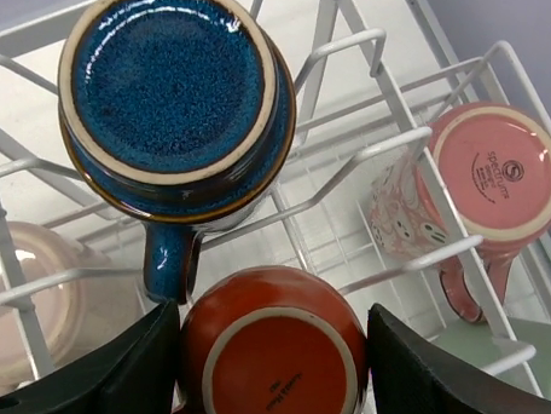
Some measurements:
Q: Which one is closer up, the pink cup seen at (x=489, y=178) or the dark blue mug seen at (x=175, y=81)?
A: The dark blue mug
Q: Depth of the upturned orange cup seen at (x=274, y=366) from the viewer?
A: Approx. 11.3 cm
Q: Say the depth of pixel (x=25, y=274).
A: Approx. 23.9 cm
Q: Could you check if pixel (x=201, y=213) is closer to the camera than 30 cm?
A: Yes
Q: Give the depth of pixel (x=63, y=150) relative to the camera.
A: Approx. 42.2 cm
